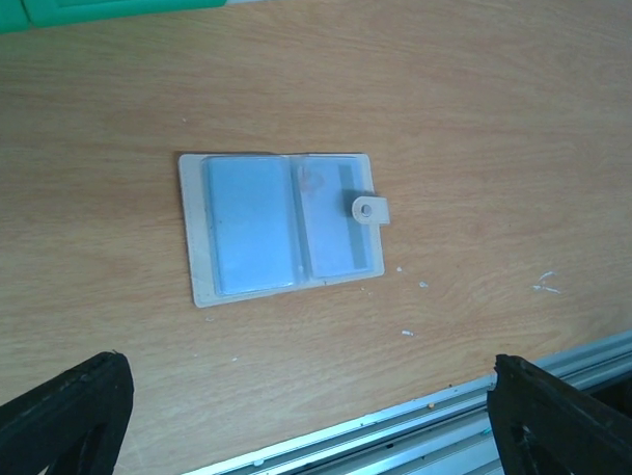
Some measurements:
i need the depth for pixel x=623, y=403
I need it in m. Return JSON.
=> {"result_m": 0.47}
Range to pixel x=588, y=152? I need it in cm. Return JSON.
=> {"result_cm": 50}
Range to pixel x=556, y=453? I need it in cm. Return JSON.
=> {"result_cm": 7}
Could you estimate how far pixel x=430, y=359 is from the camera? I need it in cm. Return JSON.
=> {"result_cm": 36}
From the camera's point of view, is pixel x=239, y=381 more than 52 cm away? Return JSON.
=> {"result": false}
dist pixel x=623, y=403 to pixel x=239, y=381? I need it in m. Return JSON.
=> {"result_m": 0.45}
